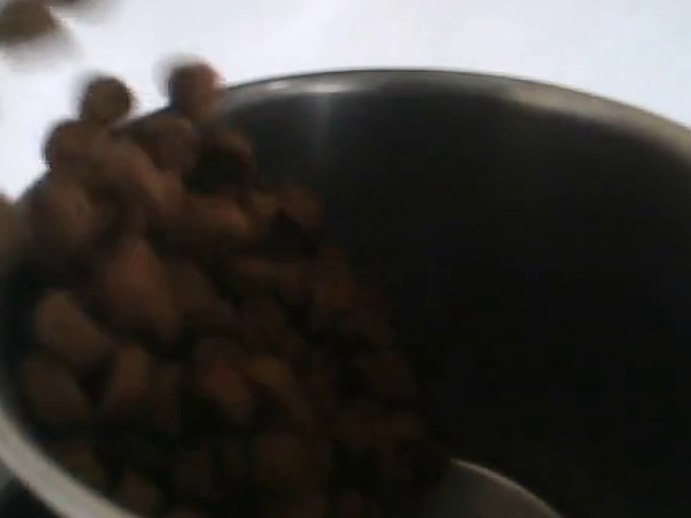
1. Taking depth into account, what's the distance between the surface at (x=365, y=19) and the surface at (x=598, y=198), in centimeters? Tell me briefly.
About 25.5 centimetres apart.
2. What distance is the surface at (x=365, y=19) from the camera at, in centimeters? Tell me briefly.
Depth: 34.4 centimetres.
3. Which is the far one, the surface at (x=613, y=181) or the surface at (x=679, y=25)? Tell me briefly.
The surface at (x=679, y=25) is the more distant one.
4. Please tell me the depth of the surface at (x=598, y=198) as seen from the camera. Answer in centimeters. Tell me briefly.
Looks like 11.1 centimetres.
